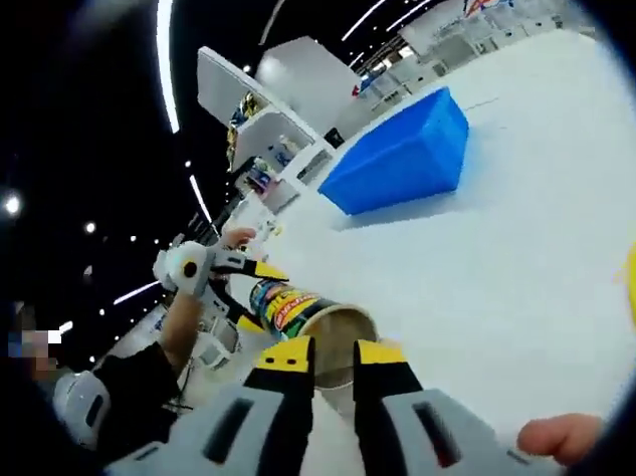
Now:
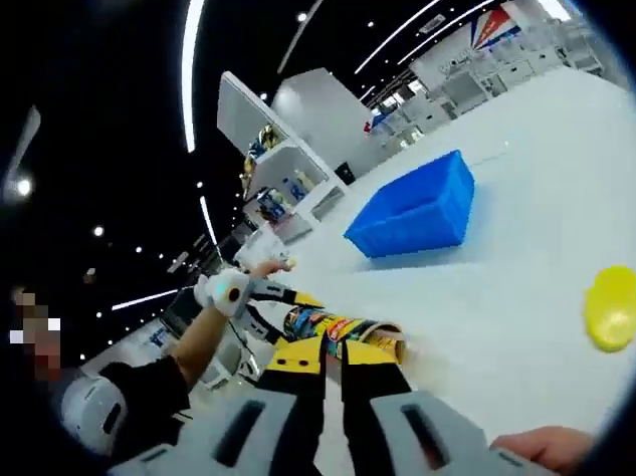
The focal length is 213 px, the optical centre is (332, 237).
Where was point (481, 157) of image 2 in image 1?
[474, 102]
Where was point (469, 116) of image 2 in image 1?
[461, 70]
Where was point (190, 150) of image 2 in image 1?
[174, 131]
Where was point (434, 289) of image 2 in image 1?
[425, 246]
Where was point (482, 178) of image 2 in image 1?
[476, 120]
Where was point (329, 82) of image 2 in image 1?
[314, 50]
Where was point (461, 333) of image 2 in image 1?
[463, 305]
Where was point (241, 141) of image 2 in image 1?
[225, 115]
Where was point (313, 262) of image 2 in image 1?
[298, 227]
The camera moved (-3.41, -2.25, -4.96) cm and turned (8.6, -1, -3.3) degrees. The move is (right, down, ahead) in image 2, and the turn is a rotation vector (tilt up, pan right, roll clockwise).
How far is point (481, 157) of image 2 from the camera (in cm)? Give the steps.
In image 1: (474, 102)
Lens distortion: too large to triangulate
Depth: about 35.6 cm
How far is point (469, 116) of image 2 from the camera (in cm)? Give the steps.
In image 1: (461, 70)
Lens distortion: too large to triangulate
Depth: about 63.3 cm
